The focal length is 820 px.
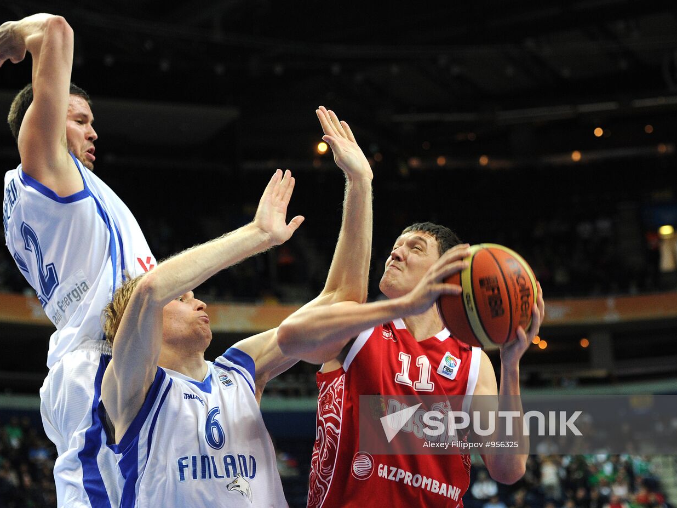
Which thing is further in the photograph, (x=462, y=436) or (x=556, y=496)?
(x=556, y=496)

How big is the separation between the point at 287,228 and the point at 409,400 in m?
0.96

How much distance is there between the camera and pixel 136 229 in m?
4.11

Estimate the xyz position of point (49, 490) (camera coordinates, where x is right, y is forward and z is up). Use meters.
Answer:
(-5.80, 16.34, -4.73)

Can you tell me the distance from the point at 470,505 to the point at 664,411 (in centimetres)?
784

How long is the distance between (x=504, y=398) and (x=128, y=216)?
2017mm

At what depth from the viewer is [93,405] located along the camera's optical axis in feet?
11.8

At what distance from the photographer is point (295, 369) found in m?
26.1

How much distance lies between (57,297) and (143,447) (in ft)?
2.99

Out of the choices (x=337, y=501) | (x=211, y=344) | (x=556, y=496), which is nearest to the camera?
(x=337, y=501)

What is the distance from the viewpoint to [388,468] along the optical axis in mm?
3514

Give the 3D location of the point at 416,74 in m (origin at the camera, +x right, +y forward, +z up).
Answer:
(2.47, 25.90, 5.68)

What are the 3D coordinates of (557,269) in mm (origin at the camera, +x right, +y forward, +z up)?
(7561, 28249, -529)

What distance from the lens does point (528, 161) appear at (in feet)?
98.4

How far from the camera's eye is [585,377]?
25.8m

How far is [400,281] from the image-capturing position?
12.3 ft

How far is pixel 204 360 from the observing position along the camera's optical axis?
3.93 m

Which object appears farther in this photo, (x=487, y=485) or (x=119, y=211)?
(x=487, y=485)

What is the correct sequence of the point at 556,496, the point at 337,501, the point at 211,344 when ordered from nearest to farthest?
1. the point at 337,501
2. the point at 556,496
3. the point at 211,344

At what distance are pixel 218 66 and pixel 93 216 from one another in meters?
20.1

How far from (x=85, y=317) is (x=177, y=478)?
34.3 inches

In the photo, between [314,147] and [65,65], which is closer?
[65,65]

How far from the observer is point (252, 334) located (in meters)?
24.3
